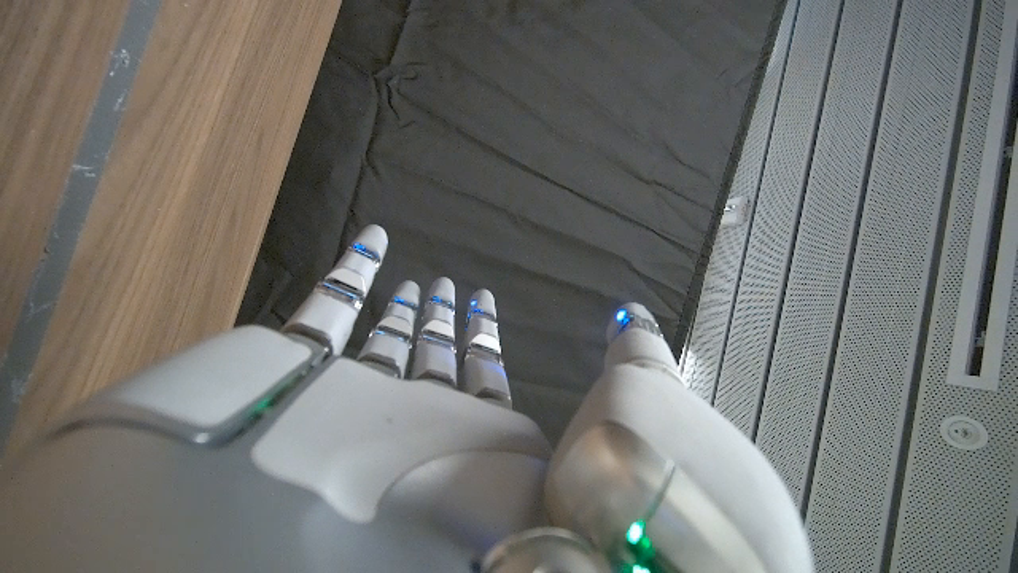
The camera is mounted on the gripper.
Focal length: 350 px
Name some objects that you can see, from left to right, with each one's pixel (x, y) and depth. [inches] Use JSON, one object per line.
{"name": "black cloth", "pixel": [567, 161], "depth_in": 28.0}
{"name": "grey perforated metal panel", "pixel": [702, 355], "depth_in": 62.3}
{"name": "grey perforated metal panel", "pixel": [789, 153], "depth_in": 57.3}
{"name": "grey perforated metal panel", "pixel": [805, 343], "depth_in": 48.3}
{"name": "grey perforated metal panel", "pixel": [851, 498], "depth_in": 39.7}

